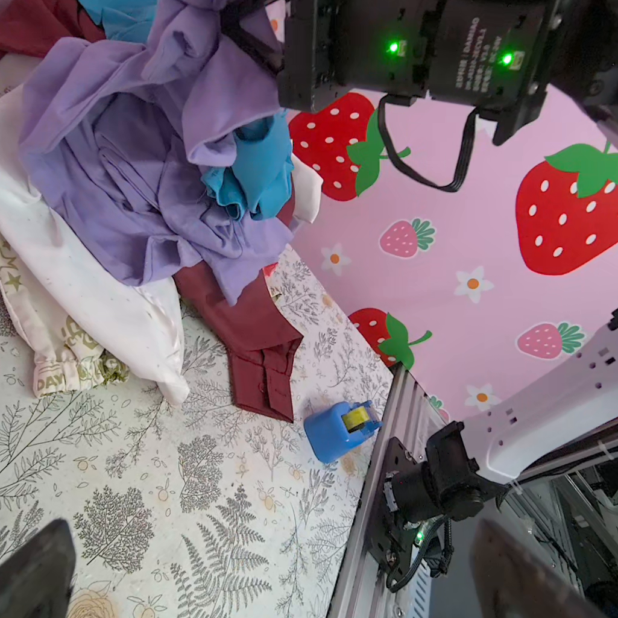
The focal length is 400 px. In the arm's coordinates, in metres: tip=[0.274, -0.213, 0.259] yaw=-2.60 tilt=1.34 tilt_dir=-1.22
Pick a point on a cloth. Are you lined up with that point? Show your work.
Cloth: pixel (120, 180)
Where the gripper would land if lowered vertically: below the picture
Gap right in the picture ~ -0.063 m
Gap up in the picture ~ 0.285 m
Picture right, in the arm's axes = (cos(yaw), sin(yaw)) = (cos(-2.60), sin(-2.60)) = (-0.857, -0.516)
Picture up, in the arm's axes = (-sin(yaw), cos(yaw)) = (0.516, -0.857)
Move = gap right * picture right + gap up * picture up = -0.063 * (-0.857, -0.516) + 0.285 * (0.516, -0.857) = (0.201, -0.212) m
New position = tip + move = (0.274, -0.213) + (0.201, -0.212) = (0.475, -0.425) m
Length of the move = sqrt(0.201**2 + (-0.212)**2) = 0.292 m
Lined up (within 0.02 m)? 0.292 >= 0.02, so no
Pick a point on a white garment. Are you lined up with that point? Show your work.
White garment: pixel (88, 293)
Where the gripper would land if lowered vertically: below the picture
Gap right in the picture ~ -0.046 m
Gap up in the picture ~ 0.211 m
Picture right, in the arm's axes = (cos(yaw), sin(yaw)) = (cos(-2.60), sin(-2.60)) = (-0.857, -0.516)
Picture up, in the arm's axes = (-sin(yaw), cos(yaw)) = (0.516, -0.857)
Move = gap right * picture right + gap up * picture up = -0.046 * (-0.857, -0.516) + 0.211 * (0.516, -0.857) = (0.148, -0.157) m
New position = tip + move = (0.274, -0.213) + (0.148, -0.157) = (0.422, -0.370) m
Length of the move = sqrt(0.148**2 + (-0.157)**2) = 0.216 m
Lined up (within 0.02 m)? 0.216 >= 0.02, so no
